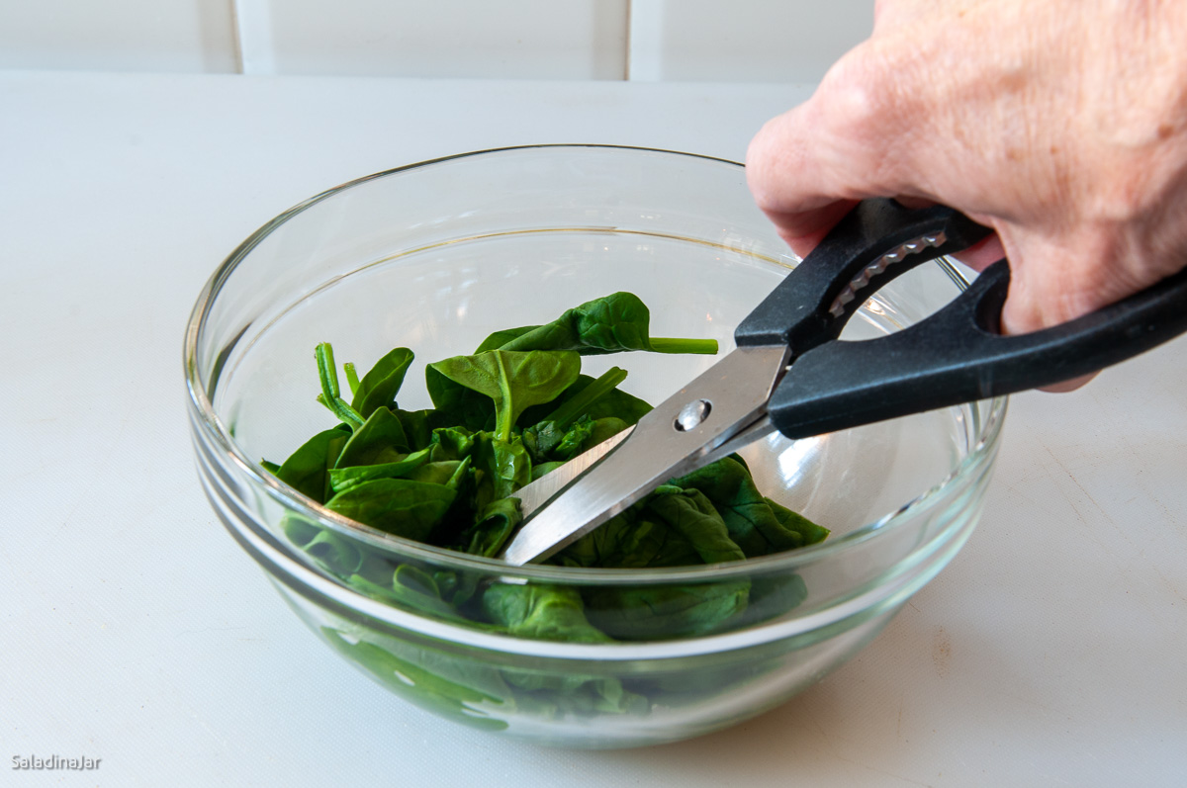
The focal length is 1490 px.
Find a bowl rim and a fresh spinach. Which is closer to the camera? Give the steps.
Bowl rim: pixel (498, 565), depth ≈ 31.7 cm
Fresh spinach: pixel (482, 511), depth ≈ 40.1 cm
Depths: 31.7 < 40.1
Closer to the camera: bowl rim
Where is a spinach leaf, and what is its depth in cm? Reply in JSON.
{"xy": [595, 330], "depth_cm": 46.6}
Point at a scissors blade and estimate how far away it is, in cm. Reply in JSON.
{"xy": [657, 450], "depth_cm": 36.0}
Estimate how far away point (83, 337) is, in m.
0.547
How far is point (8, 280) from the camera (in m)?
0.578
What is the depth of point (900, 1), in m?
0.327
